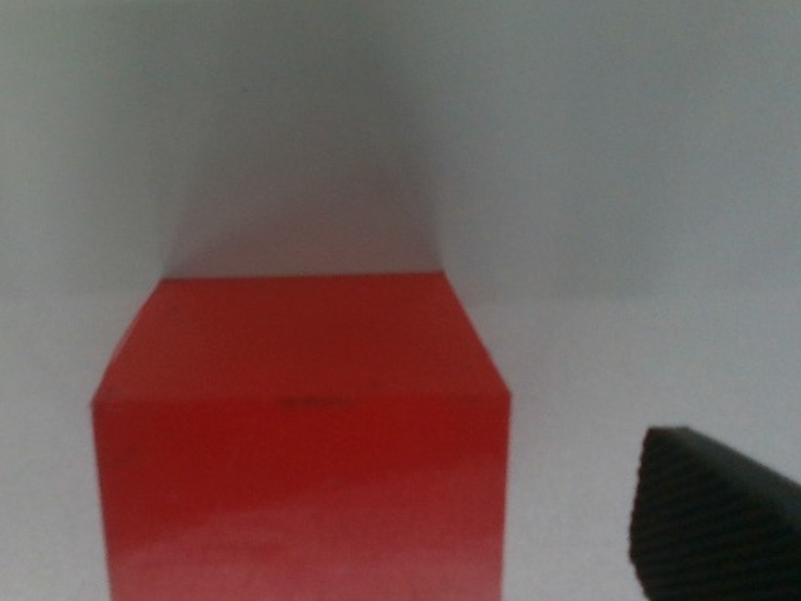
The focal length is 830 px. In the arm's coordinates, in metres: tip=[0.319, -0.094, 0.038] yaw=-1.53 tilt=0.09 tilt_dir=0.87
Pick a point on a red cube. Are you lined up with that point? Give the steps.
Red cube: at (299, 431)
Spot straight below the gripper: (306, 507)
Error right in the image ≈ 0.000 m
Error up in the image ≈ 0.018 m
Image right, in the arm's axes = (cos(yaw), sin(yaw)) = (cos(-1.53), sin(-1.53)) = (0.041, -0.999)
Image up, in the arm's axes = (-sin(yaw), cos(yaw)) = (0.999, 0.041)
Move = error right · image right + error up · image up = 0.000 · (0.041, -0.999) + 0.018 · (0.999, 0.041) = (0.018, 0.001) m
Target = tip + move = (0.319, -0.094) + (0.018, 0.001) = (0.337, -0.093) m
Distance to move = √(0.018² + 0.001²) = 0.018 m
Lined up (within 0.02 m)? 0.018 < 0.02, so yes
